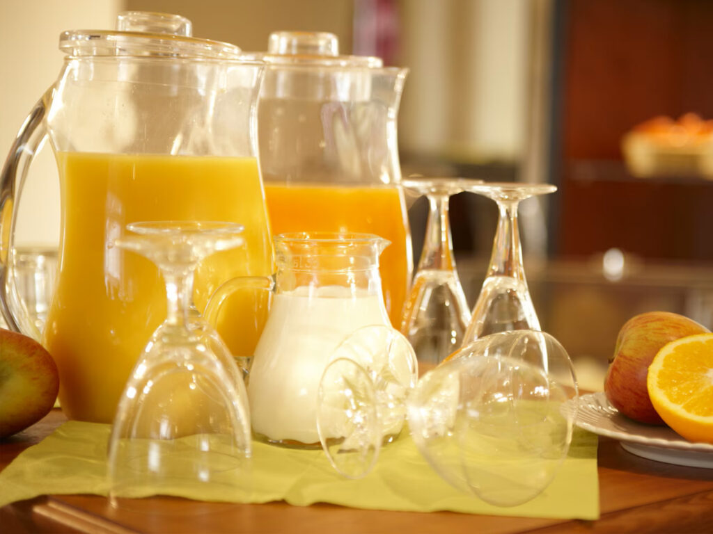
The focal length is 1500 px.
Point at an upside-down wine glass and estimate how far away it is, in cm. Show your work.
Position in the image: (181, 384)
Edge pixels: (179, 495), (183, 221)
Size in the image = sqrt((183 - 179)**2 + (495 - 221)**2) = 274 px
True size ~ 14.2 cm
Depth = focal length * true size / size in the image = 1500 * 14.2 / 274 = 77.7 cm
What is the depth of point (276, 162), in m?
1.020
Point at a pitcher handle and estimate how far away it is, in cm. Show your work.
Position in the image: (227, 293)
Edge pixels: (241, 276), (243, 377)
Size in the image = sqrt((243 - 241)**2 + (377 - 276)**2) = 101 px
True size ~ 5.8 cm
Depth = focal length * true size / size in the image = 1500 * 5.8 / 101 = 86.1 cm
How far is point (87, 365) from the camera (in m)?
0.909
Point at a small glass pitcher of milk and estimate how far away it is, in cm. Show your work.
Position in the image: (309, 326)
Edge pixels: (267, 441), (342, 234)
Size in the image = sqrt((342 - 267)**2 + (441 - 234)**2) = 220 px
True size ~ 12.6 cm
Depth = focal length * true size / size in the image = 1500 * 12.6 / 220 = 85.9 cm
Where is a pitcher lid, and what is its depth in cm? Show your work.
Position in the image: (145, 38)
Edge pixels: (59, 37), (240, 50)
Size in the image = sqrt((240 - 59)**2 + (50 - 37)**2) = 181 px
True size ~ 10.8 cm
Depth = focal length * true size / size in the image = 1500 * 10.8 / 181 = 89.5 cm
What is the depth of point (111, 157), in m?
0.902
